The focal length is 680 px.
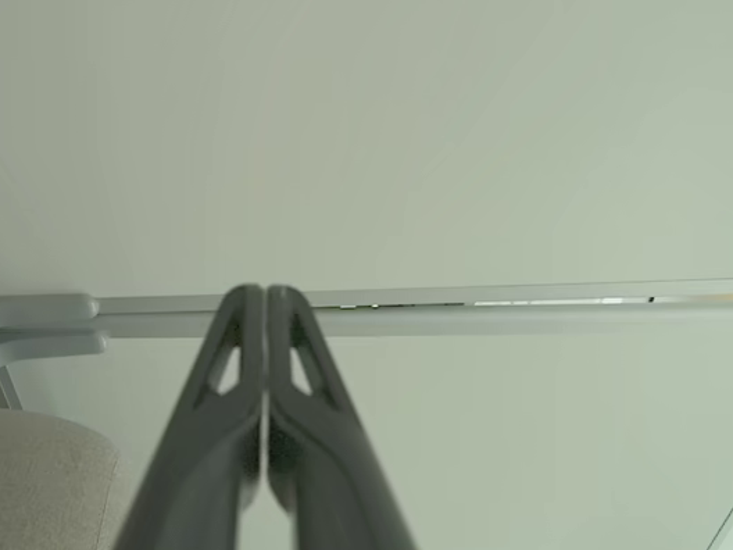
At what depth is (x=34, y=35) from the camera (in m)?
0.63

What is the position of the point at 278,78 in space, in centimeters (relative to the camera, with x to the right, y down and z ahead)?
(-8.9, -20.0, 69.1)

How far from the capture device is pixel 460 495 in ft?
3.80

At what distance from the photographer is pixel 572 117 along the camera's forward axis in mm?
756

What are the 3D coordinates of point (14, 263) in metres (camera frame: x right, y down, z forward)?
(-0.437, -0.014, 0.794)

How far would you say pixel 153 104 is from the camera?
0.69 metres

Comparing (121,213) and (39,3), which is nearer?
(39,3)

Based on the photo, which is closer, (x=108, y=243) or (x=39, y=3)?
(x=39, y=3)

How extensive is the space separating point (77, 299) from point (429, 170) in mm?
467

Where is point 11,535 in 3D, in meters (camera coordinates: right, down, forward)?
(-0.293, 0.220, 0.527)

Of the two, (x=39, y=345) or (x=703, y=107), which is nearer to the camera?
(x=703, y=107)

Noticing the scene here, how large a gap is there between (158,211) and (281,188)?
0.15 meters

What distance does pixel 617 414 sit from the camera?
3.480 ft

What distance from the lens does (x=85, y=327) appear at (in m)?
0.87

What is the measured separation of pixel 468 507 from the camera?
1178mm

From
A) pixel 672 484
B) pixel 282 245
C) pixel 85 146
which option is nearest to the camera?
pixel 85 146

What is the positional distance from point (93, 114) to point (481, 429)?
27.99 inches

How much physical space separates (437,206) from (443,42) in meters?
0.19

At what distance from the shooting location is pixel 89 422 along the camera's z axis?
981mm

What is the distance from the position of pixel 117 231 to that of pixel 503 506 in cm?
78.8

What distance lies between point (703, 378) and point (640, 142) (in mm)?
412

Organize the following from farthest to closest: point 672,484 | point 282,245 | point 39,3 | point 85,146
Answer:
1. point 672,484
2. point 282,245
3. point 85,146
4. point 39,3

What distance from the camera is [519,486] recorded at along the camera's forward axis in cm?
115.3
